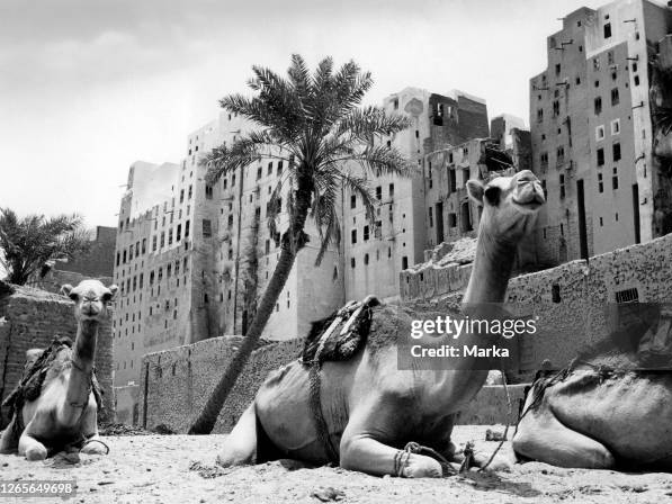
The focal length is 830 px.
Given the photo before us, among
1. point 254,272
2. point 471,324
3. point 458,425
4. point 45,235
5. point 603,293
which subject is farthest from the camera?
point 254,272

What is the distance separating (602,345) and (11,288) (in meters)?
18.3

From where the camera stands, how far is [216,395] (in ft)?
72.6

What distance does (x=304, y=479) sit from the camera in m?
6.61

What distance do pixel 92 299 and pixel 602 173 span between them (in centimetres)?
5269

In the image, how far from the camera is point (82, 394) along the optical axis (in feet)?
32.8

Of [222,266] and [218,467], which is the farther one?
[222,266]

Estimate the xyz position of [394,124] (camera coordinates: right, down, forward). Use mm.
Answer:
(1604, -3502, 22735)

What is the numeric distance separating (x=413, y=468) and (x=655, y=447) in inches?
82.1

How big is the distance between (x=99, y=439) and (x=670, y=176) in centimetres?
4918

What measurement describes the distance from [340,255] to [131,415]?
26.7m

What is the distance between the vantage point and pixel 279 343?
111ft

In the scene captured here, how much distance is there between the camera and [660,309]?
753 cm

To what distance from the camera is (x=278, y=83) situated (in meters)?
22.0

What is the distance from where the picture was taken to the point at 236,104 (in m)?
22.5

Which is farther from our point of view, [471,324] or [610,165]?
[610,165]

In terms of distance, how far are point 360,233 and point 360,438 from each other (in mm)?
64366

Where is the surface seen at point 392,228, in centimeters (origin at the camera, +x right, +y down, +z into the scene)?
(465, -191, 6850)

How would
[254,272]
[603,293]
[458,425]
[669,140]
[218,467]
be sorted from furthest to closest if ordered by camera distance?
[254,272], [669,140], [603,293], [458,425], [218,467]

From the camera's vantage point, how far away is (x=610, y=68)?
58701 mm

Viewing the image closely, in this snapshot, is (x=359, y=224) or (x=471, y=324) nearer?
(x=471, y=324)

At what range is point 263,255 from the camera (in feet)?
242

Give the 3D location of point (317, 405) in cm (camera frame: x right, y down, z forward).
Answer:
(-16, 139, 752)
